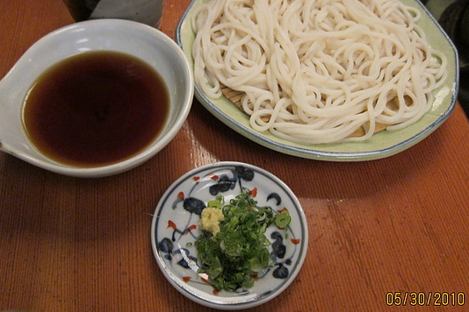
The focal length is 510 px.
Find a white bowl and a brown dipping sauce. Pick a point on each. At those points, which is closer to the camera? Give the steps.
White bowl: pixel (186, 231), depth ≈ 30.2 cm
Brown dipping sauce: pixel (97, 109), depth ≈ 33.3 cm
Depths: 30.2 < 33.3
Answer: white bowl
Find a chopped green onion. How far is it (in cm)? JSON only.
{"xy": [238, 242], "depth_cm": 28.2}
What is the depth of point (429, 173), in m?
0.35
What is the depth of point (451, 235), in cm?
32.2
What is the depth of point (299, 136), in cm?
34.2
